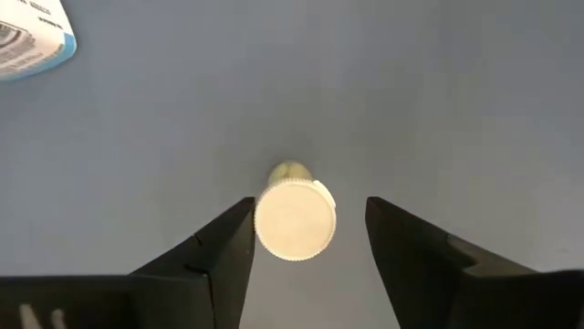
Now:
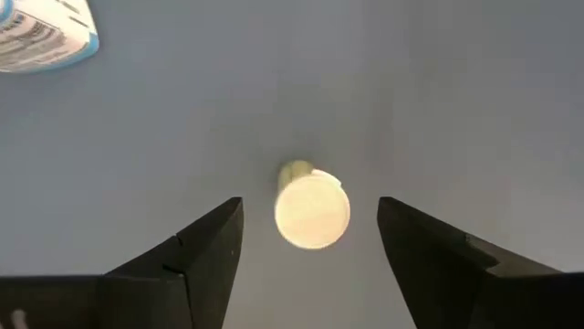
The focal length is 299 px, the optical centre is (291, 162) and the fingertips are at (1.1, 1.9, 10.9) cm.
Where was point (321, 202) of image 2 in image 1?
[305, 208]
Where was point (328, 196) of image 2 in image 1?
[312, 203]
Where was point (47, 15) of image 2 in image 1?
[11, 17]
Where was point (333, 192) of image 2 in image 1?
[318, 198]
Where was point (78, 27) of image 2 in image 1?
[49, 29]
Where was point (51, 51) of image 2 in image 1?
[24, 55]
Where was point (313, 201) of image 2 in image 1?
[296, 208]
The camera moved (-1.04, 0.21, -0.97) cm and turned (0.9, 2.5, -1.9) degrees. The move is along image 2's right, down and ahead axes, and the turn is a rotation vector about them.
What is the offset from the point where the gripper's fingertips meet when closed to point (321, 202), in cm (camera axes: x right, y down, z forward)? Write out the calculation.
Match in image 1: (305, 208)
Lens distortion: small
Corrected for the turn = (305, 208) rotated by (-0.9, -2.5, 1.9) degrees = (290, 213)
Parallax in x = 290 − 321 = -31 px
Pixels from centre = 290 − 291 = -1 px
Depth = (focal length × move right − pixels from centre × move ahead) / parallax = (299 × (-1.04) − (-1) × (-0.97)) / (-31) = (-310.96 − 0.97) / (-31) = -311.93 / (-31) = 10.1 cm
Right of the camera = (x − centre x) × depth / focal length = (321 − 291) × 10.1 / 299 = 1.0 cm
Down from the camera = (y − centre y) × depth / focal length = (202 − 162) × 10.1 / 299 = 1.4 cm
Offset = (right, down, depth) − fingertips = (1.0, 1.4, 10.1) − (1.1, 1.9, 10.9) = (-0.1, -0.5, -0.8) cm
Would closing now pinch that exact spot? yes
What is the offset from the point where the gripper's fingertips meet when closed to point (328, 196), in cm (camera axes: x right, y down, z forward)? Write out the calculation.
Match in image 1: (312, 203)
Lens distortion: small
Corrected for the turn = (312, 203) rotated by (-0.9, -2.5, 1.9) degrees = (298, 208)
Parallax in x = 298 − 328 = -30 px
Pixels from centre = 298 − 291 = 7 px
Depth = (focal length × move right − pixels from centre × move ahead) / parallax = (299 × (-1.04) − 7 × (-0.97)) / (-30) = (-310.96 − (-6.79)) / (-30) = -304.17 / (-30) = 10.1 cm
Right of the camera = (x − centre x) × depth / focal length = (328 − 291) × 10.1 / 299 = 1.2 cm
Down from the camera = (y − centre y) × depth / focal length = (196 − 162) × 10.1 / 299 = 1.1 cm
Offset = (right, down, depth) − fingertips = (1.2, 1.1, 10.1) − (1.1, 1.9, 10.9) = (0.1, -0.8, -0.8) cm
Would closing now pinch that exact spot? yes
